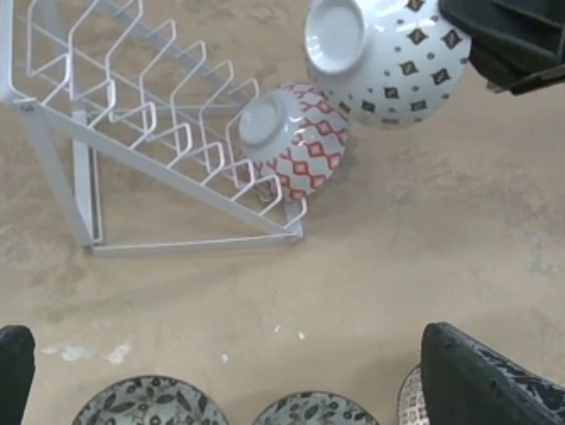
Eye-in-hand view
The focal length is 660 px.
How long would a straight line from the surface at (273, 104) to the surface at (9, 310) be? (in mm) About 282mm
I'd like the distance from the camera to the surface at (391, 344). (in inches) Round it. About 23in
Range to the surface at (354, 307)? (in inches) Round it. About 24in
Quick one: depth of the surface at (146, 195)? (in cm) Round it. About 62cm
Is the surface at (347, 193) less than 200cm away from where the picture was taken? Yep
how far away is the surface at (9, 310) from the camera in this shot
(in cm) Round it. About 53cm
